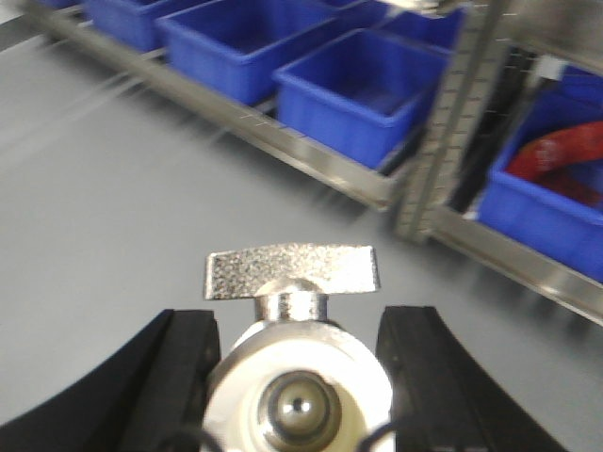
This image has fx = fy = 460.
Report the point-to-point distance between the valve at pixel x=293, y=363 and the surface at x=19, y=121. I need it in m. -> about 2.04 meters
The surface at x=147, y=203 and the surface at x=454, y=301: distance in m? -> about 1.02 meters
Can you tell me whether the surface at x=147, y=203 or the surface at x=100, y=81 is closer to the camera? -> the surface at x=147, y=203
Is the surface at x=341, y=397 less than 0.2 meters out from the lens? Return a boolean. -> true
How far does the camera sit from the surface at x=454, y=301 in m? -> about 1.23 meters
Is the valve at pixel x=293, y=363 nearer to the camera than the surface at x=19, y=121, or the other way round? -> the valve at pixel x=293, y=363
So how far away from us is the surface at x=59, y=313 in this picture in m? -> about 1.34 meters
Would the surface at x=324, y=254 be more than 0.1 meters from the camera in this shot? Return a boolean. -> true
